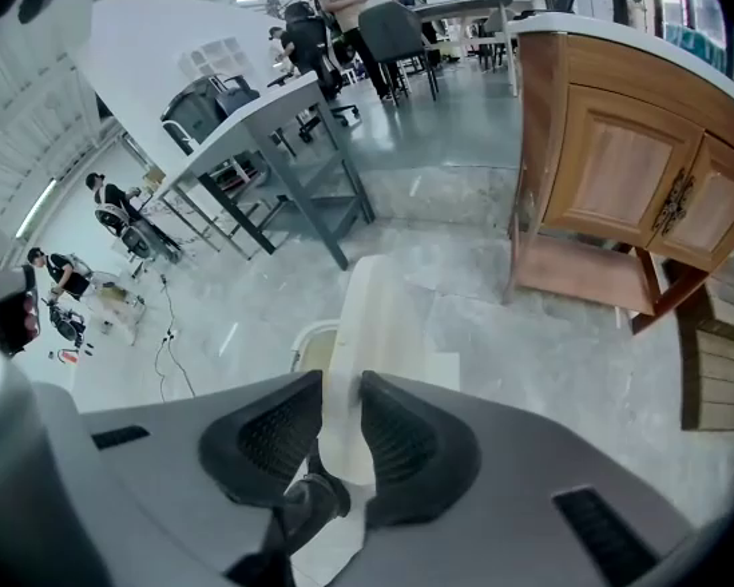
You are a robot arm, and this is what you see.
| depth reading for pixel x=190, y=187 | 0.887 m |
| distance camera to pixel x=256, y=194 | 0.887 m |
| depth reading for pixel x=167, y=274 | 1.974 m |
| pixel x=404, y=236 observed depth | 0.969 m |
